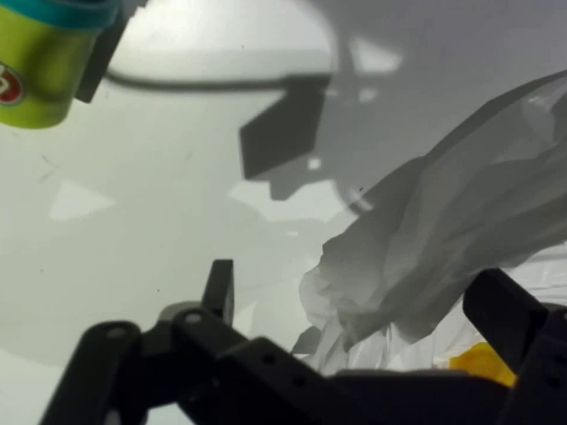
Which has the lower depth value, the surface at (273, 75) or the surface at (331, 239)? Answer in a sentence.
The surface at (273, 75) is nearer the lens.

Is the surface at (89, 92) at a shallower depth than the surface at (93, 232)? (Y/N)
Y.

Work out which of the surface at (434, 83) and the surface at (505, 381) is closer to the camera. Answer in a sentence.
The surface at (434, 83) is closer to the camera.

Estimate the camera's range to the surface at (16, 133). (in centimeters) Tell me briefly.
Roughly 20.3 cm.

